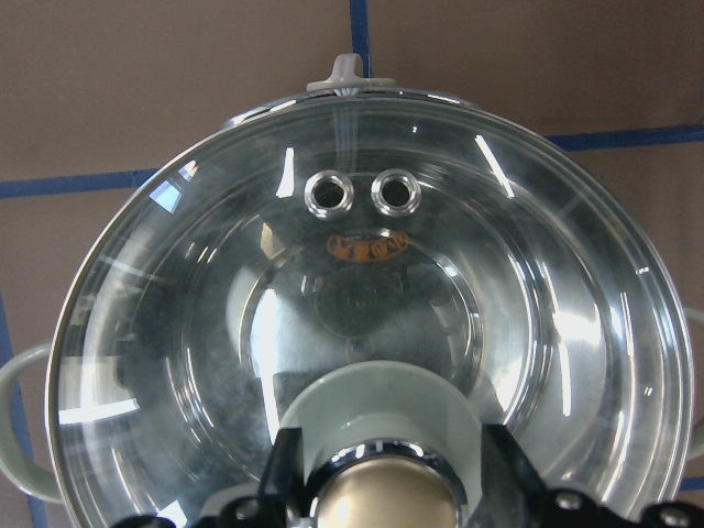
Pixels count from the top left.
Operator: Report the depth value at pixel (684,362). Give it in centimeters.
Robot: 18.1
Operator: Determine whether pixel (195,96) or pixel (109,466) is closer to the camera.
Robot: pixel (109,466)
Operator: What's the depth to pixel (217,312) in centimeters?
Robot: 25.4
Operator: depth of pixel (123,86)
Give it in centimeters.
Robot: 29.6
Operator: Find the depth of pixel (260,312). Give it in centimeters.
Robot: 26.2
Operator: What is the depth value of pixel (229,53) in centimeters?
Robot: 29.4
